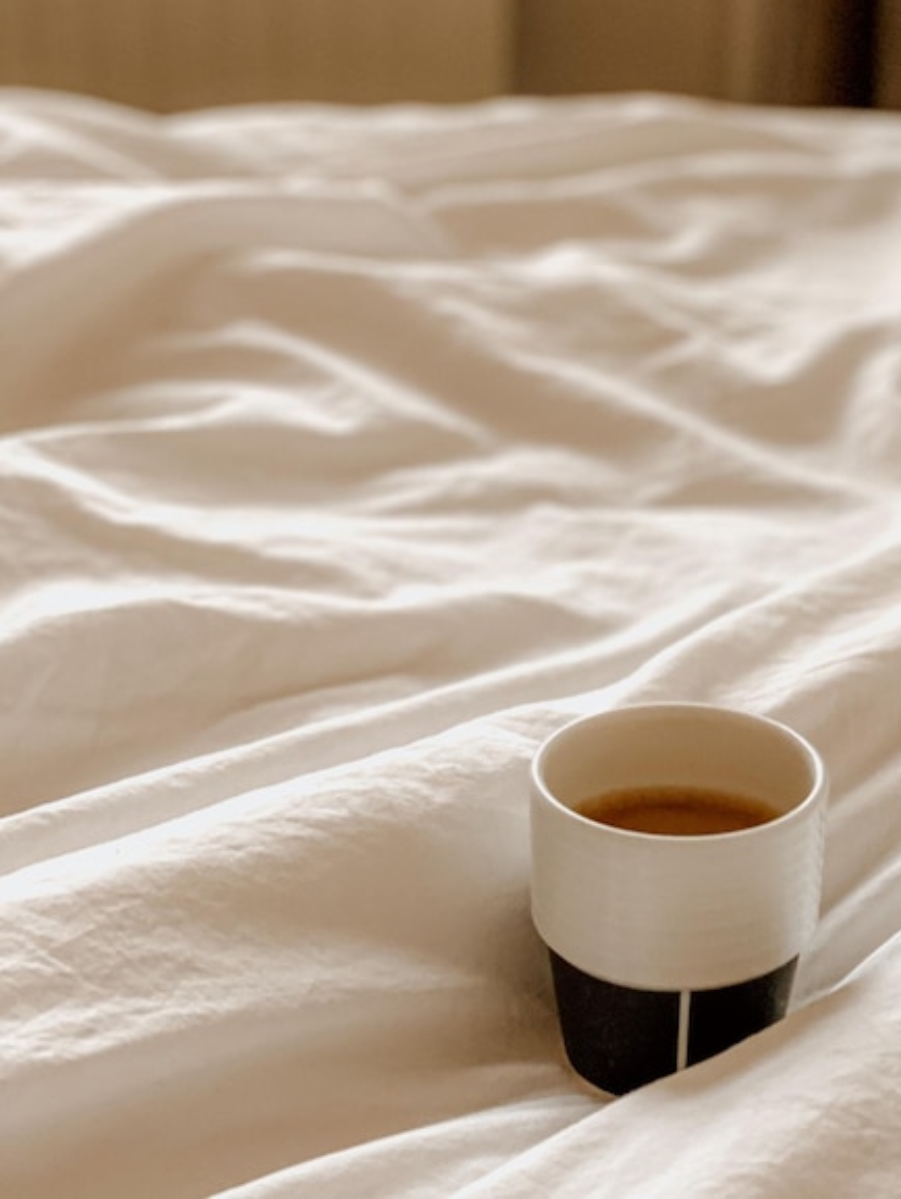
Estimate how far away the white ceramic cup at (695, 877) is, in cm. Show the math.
Edge pixels: (637, 705), (637, 1090)
Real size ~ 10.2 cm
Apparent size = 1090 - 705 = 385 px
Focal length ~ 1780 px
Distance from the camera = focal length * real size / apparent size = 1780 * 10.2 / 385 = 47.2 cm
